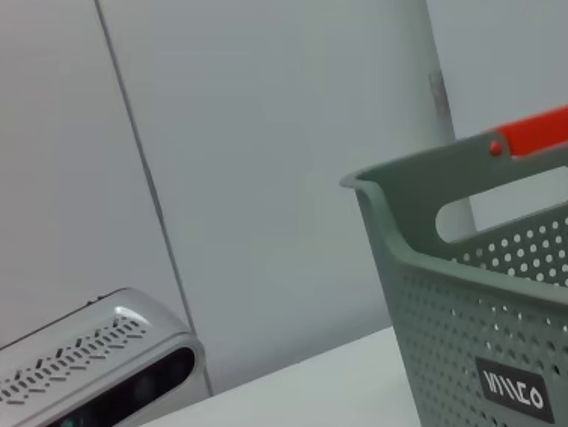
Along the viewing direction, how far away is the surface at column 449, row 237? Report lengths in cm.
The camera is 95.0 cm from the surface at column 449, row 237.

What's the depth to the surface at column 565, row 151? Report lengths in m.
Somewhere near 0.612 m.

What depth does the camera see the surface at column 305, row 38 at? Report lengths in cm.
The surface at column 305, row 38 sits about 88.1 cm away.

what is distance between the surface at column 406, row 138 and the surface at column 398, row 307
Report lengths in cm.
Close to 43.8 cm.

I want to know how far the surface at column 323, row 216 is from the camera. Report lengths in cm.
Around 91.1 cm.

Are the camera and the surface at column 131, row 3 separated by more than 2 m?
no

